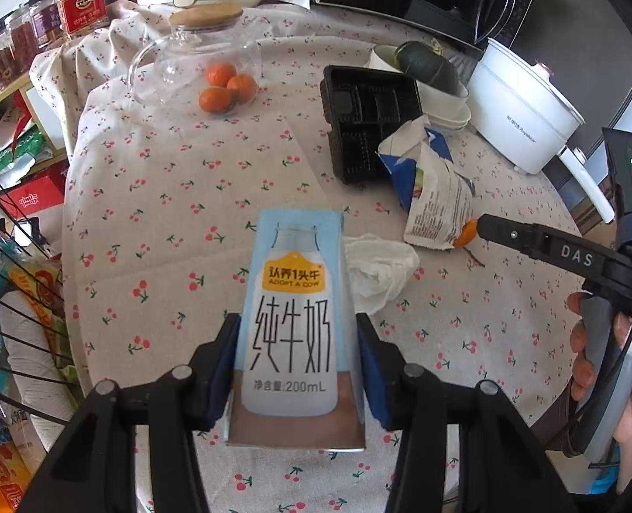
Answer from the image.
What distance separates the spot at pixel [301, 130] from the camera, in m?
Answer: Around 0.279 meters
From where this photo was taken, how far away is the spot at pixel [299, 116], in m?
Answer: Around 0.292 meters
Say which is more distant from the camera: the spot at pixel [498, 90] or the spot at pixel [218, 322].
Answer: The spot at pixel [498, 90]
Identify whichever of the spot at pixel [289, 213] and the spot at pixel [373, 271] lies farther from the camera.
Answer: The spot at pixel [373, 271]
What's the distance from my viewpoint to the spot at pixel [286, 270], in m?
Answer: Around 0.115 meters
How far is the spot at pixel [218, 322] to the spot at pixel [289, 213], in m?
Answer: Around 0.094 meters
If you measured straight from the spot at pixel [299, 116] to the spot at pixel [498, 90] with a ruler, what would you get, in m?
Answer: Around 0.333 meters
